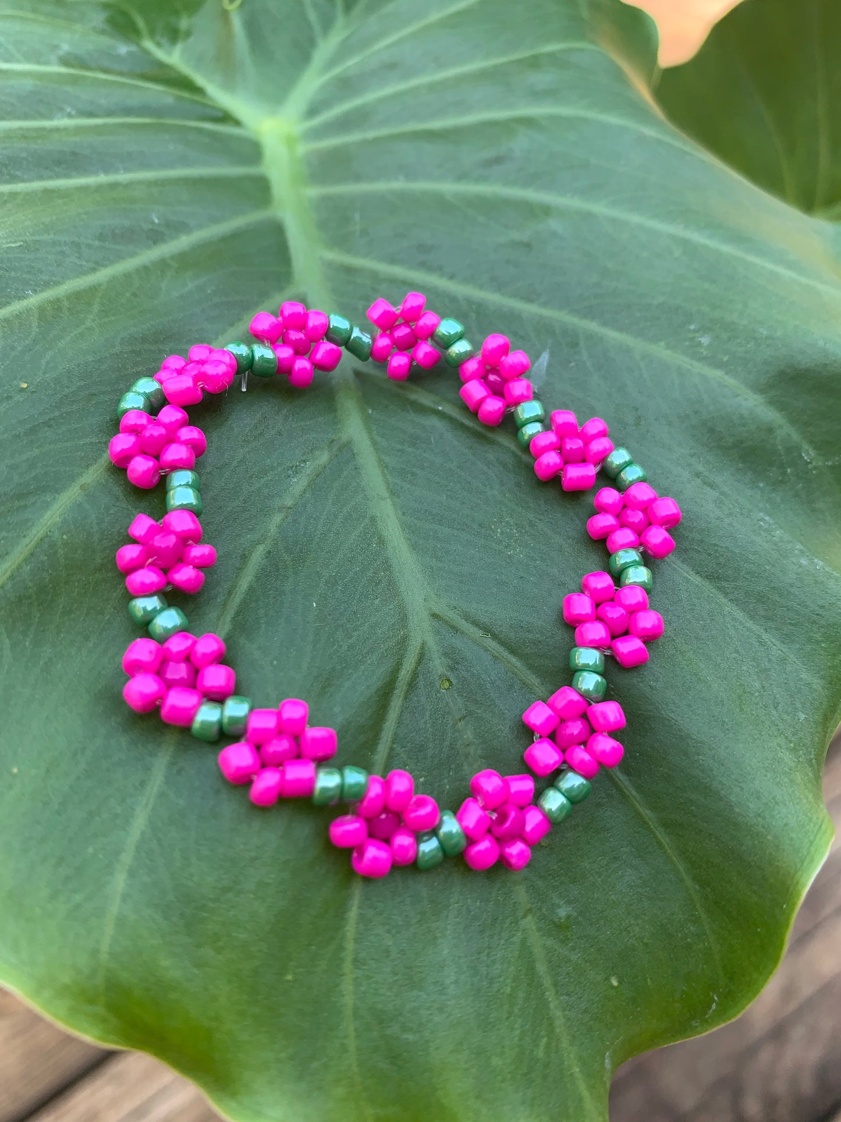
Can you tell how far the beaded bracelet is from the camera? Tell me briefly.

Roughly 99mm.

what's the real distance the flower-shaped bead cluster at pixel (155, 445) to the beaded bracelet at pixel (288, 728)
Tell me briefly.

Roughly 31mm in a straight line.

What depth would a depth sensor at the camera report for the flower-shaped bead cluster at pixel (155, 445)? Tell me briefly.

Close to 105mm.

